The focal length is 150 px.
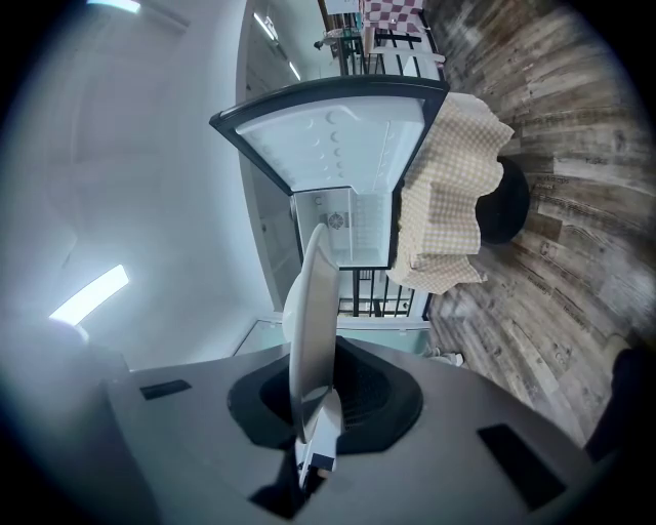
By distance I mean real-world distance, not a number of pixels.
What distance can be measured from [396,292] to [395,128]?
267.6 centimetres

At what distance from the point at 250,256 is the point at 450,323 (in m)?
2.441

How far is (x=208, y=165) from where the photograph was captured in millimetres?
1515

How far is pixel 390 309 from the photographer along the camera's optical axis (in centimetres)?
264.6

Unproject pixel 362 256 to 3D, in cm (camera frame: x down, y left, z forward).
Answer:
(-2.7, -19.4, 84.2)

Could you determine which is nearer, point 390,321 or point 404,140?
point 404,140

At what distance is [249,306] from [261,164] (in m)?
2.417

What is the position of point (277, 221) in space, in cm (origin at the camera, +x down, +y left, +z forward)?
(-95.5, 119.2, 357.0)

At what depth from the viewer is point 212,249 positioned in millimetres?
2031

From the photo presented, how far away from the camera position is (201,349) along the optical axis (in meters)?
1.535

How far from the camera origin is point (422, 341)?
1.681 metres

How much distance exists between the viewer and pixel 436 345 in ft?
4.825

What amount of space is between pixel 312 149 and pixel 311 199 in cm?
47.0

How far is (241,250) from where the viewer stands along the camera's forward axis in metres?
1.922

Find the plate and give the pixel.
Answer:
(314, 307)

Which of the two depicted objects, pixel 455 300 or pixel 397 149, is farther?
pixel 455 300

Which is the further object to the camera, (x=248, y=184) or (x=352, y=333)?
(x=352, y=333)

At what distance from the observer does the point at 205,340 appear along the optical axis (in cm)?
165.1
